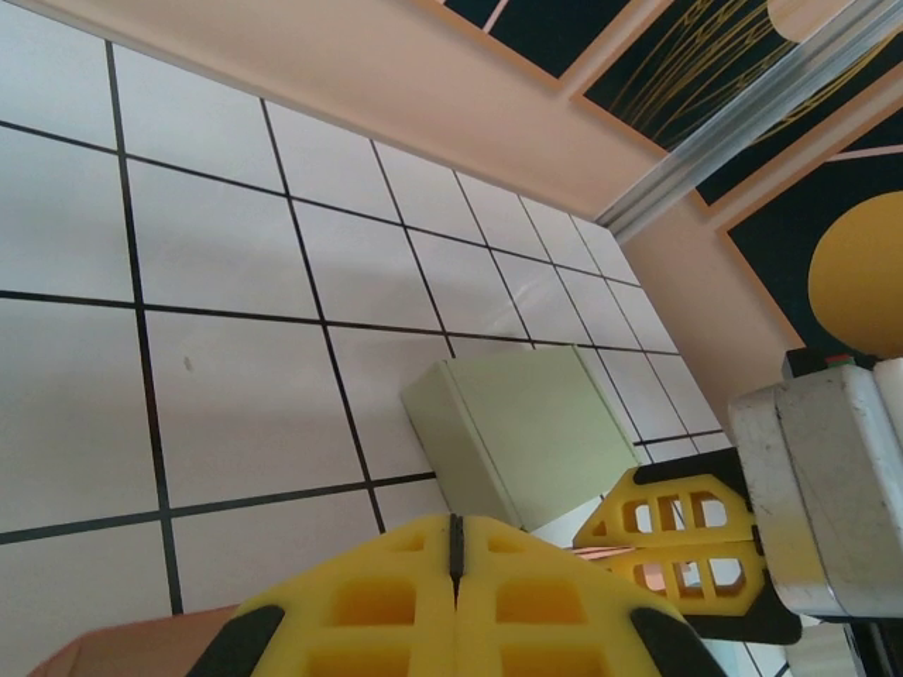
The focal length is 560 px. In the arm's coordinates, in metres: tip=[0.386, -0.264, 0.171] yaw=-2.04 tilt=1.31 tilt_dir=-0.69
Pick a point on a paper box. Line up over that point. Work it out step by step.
Paper box: at (113, 655)
Going straight down, the gripper lands: below the image
Offset right in the image ≈ -0.017 m
Offset up in the image ≈ 0.012 m
Image right, in the arm's axes = (cos(yaw), sin(yaw)) = (cos(-2.04), sin(-2.04)) = (-0.452, -0.892)
Image up, in the arm's axes = (-sin(yaw), cos(yaw)) = (0.892, -0.452)
Move = offset right × image right + offset up × image up = -0.017 × (-0.452, -0.892) + 0.012 × (0.892, -0.452) = (0.018, 0.010) m
New position = tip + move = (0.386, -0.264) + (0.018, 0.010) = (0.404, -0.254) m
Length of the move = √(0.018² + 0.010²) = 0.021 m
Already lined up (within 0.02 m)? 0.021 ≥ 0.02, so no
